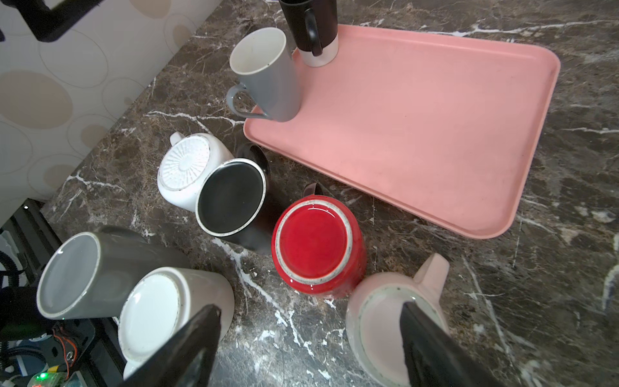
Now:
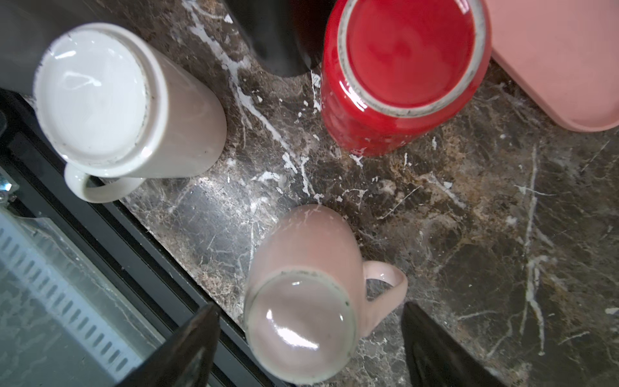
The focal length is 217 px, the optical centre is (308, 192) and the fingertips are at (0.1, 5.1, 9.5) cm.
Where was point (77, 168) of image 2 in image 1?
[132, 365]
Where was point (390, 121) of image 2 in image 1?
[314, 287]
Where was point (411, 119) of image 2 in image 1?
[325, 283]
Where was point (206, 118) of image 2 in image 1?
[220, 300]
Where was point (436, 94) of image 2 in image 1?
[335, 264]
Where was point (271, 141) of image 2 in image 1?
[265, 303]
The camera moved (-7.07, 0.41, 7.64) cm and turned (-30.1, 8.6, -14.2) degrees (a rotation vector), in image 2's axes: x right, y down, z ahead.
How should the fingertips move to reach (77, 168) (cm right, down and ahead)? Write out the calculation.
Same point in image 1: (132, 365)
Lens distortion: small, but non-square pixels can throw off triangulation
Depth by eye ~ 13.9 cm
Right of the camera ~ -14.9 cm
Down from the camera ~ -1.4 cm
From the fingertips = (right, down, depth) - fingertips = (-14.9, -1.4, 13.9) - (0.1, 5.1, 9.5) = (-15.0, -6.5, 4.4) cm
If I closed now, would that point be between the fingertips? no
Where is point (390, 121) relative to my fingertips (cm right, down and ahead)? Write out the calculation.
Same point in image 1: (314, 287)
Lens distortion: small
Without the rotation = (314, 287) rotated by (30.1, -8.6, 14.2) degrees = (273, 163)
Disparity in x = 273 - 390 = -117 px
Pixels from centre = 273 - 308 = -35 px
Depth = (focal length * move right - pixels from centre * move ahead) / disparity = (217 * (-7.07) - (-35) * 7.64) / (-117) = (-1534.19 - (-267.4)) / (-117) = -1266.79 / (-117) = 10.8 cm
Right of the camera ~ 4.1 cm
Down from the camera ~ -3.3 cm
From the fingertips = (right, down, depth) - fingertips = (4.1, -3.3, 10.8) - (0.1, 5.1, 9.5) = (4.0, -8.4, 1.3) cm
If I closed now, would that point be between the fingertips? no
